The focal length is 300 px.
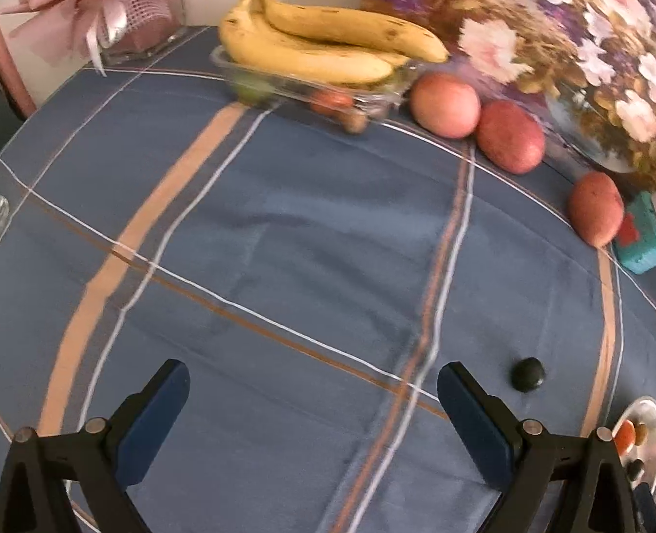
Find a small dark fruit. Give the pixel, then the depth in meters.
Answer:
(528, 373), 0.167 meters

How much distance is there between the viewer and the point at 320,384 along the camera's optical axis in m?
0.17

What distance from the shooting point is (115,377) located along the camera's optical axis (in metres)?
0.15

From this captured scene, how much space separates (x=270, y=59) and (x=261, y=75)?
0.060 ft

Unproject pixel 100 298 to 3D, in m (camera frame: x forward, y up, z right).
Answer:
(0.169, -0.022, -0.164)

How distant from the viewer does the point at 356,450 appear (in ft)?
0.50

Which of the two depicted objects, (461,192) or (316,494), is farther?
(461,192)

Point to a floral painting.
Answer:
(574, 29)

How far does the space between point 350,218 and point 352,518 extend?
0.20 metres

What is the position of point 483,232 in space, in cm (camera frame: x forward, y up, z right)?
(22.0, 2.8, 12.8)

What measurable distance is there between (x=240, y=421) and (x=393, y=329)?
110 millimetres

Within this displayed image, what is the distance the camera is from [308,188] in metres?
0.22

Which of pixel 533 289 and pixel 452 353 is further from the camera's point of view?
pixel 533 289

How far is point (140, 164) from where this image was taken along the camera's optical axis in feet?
0.71

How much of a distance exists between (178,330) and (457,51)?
1.181 feet

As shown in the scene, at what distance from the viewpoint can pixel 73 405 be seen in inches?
5.35

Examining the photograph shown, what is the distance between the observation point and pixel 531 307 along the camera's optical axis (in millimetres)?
200

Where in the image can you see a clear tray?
[369, 109]

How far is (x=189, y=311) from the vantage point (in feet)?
0.57

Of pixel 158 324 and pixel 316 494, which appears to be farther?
pixel 158 324
